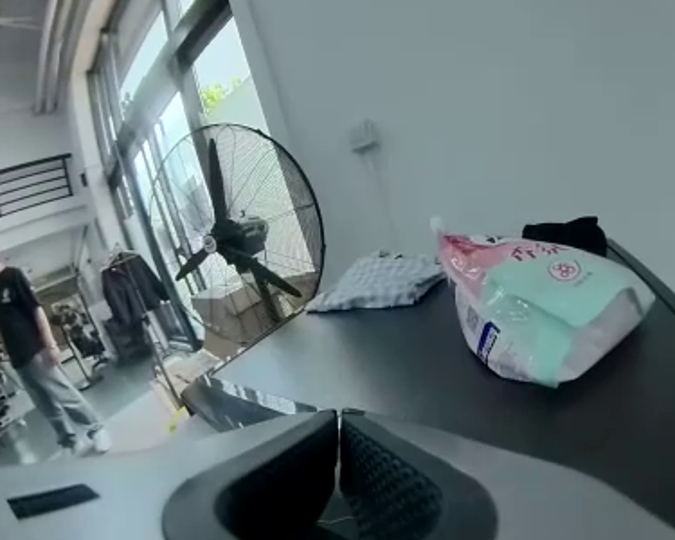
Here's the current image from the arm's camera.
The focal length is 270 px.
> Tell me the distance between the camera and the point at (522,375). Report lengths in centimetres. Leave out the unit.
17
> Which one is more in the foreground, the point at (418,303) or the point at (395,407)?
point at (395,407)
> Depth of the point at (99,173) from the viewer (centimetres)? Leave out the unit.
315
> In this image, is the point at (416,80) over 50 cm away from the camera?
yep
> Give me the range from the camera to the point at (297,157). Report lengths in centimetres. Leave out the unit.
104
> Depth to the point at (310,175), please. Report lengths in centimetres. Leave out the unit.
104
